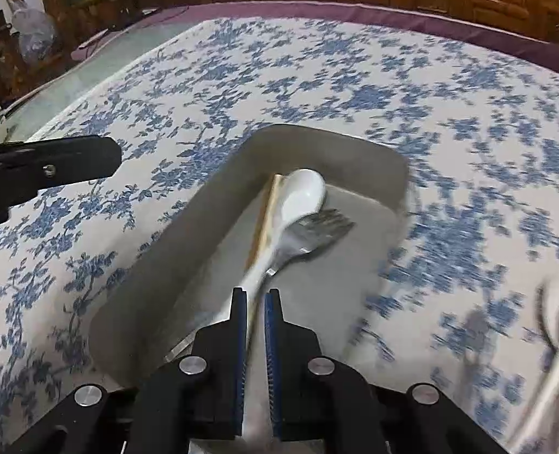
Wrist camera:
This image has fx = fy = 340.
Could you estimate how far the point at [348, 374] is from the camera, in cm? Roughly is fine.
about 8 cm
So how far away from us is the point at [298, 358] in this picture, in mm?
about 88 mm
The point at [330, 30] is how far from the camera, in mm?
about 520 mm
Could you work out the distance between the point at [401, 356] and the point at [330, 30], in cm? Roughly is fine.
about 54 cm
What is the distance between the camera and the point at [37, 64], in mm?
about 1247 mm
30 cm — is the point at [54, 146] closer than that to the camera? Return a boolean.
true
